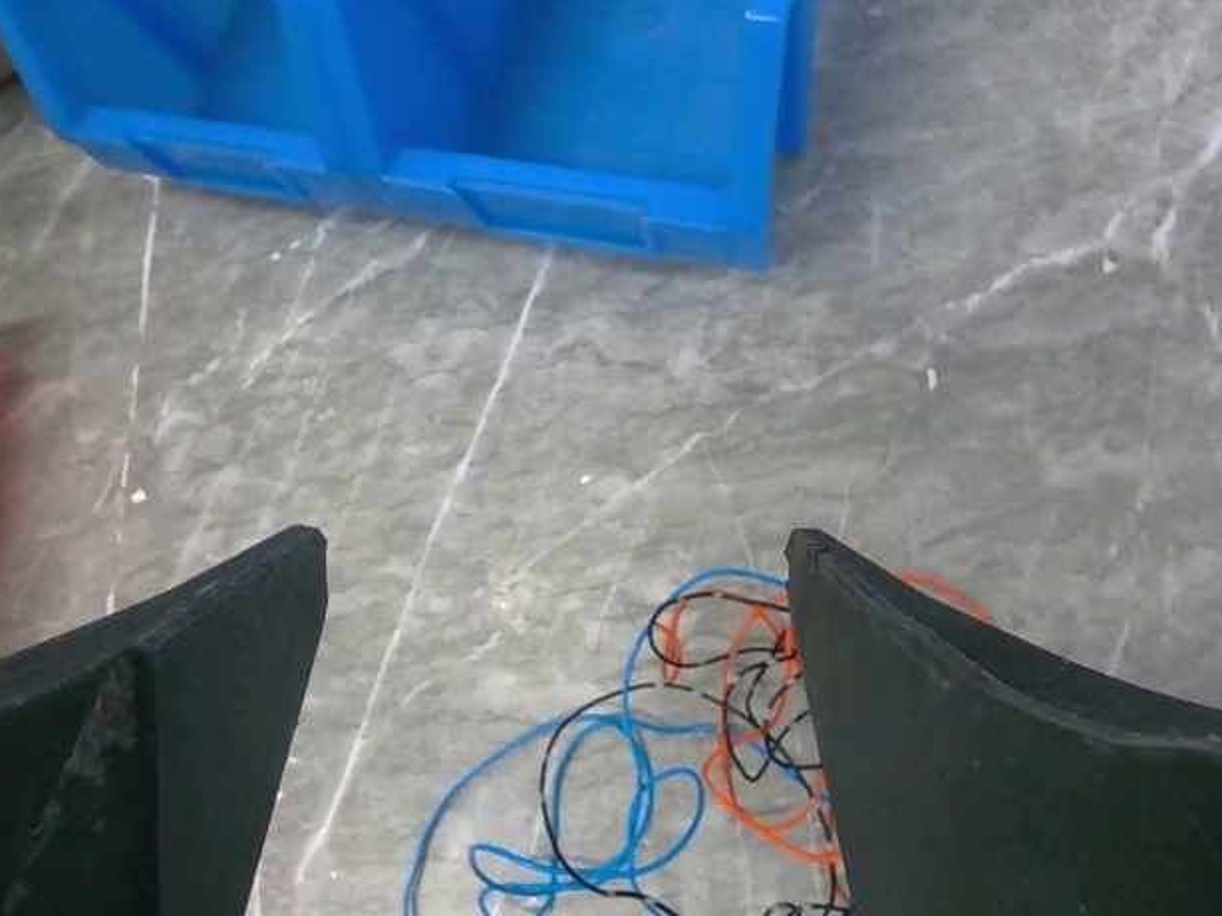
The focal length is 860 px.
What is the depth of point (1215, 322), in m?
0.29
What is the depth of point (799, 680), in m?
0.29
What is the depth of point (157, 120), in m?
0.35
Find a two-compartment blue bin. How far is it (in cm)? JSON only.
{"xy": [535, 100], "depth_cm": 36.8}
